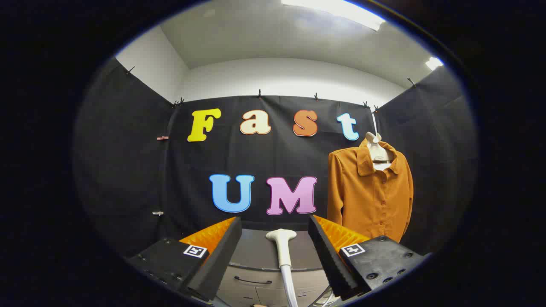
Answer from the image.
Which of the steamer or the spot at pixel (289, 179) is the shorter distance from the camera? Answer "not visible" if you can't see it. The steamer
